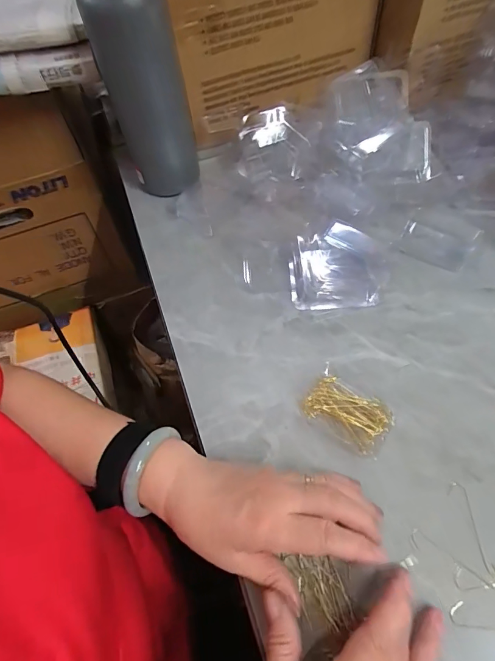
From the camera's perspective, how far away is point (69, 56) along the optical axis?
0.41 m

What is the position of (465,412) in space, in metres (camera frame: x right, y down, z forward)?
(0.194, 0.071, 0.343)

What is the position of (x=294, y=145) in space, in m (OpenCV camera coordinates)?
(0.062, -0.245, 0.501)

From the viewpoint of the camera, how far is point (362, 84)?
0.48 metres

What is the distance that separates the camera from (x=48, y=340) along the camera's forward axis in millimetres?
744

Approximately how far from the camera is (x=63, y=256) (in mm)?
719

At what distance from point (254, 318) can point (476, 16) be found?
0.49 meters

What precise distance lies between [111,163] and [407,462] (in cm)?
67.5

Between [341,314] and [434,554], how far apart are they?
216mm

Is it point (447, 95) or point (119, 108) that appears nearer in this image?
point (119, 108)

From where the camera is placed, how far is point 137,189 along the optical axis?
0.53 meters

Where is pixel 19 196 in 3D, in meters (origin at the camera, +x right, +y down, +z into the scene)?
(-0.349, -0.208, 0.596)

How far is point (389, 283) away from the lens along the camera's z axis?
411 mm

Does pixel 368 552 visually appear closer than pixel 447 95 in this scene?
Yes

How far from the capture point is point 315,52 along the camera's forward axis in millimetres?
509

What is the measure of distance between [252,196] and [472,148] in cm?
27.7

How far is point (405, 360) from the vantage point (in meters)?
0.37

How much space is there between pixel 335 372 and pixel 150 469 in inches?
7.20

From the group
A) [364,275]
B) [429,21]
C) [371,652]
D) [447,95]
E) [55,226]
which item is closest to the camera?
[371,652]

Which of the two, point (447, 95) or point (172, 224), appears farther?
point (447, 95)

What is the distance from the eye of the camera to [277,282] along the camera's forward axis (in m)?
0.42

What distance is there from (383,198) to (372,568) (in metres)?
0.38

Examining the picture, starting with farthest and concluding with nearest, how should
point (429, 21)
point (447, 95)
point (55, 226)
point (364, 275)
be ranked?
point (55, 226) → point (447, 95) → point (429, 21) → point (364, 275)
